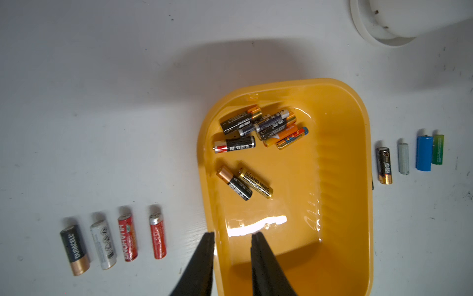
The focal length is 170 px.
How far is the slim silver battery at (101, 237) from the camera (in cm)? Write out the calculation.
Physical span ≈ 5.0 cm
Edge pixels: (97, 221), (110, 267)
Span in pixels = √((110 - 97)² + (267 - 221)²) = 48 px
Depth = focal length × physical span / span in pixels = 170 × 5.0 / 48 = 17.7 cm
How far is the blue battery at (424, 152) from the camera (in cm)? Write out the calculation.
Physical span ≈ 5.0 cm
Edge pixels: (423, 171), (425, 135)
Span in pixels = √((425 - 423)² + (171 - 135)²) = 36 px
Depth = focal length × physical span / span in pixels = 170 × 5.0 / 36 = 23.6 cm
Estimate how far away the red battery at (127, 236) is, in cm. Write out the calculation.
Physical span ≈ 5.0 cm
Edge pixels: (124, 214), (131, 261)
Span in pixels = √((131 - 124)² + (261 - 214)²) = 48 px
Depth = focal length × physical span / span in pixels = 170 × 5.0 / 48 = 17.7 cm
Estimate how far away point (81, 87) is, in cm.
17.2
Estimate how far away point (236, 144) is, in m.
0.187
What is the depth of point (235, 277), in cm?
21.1
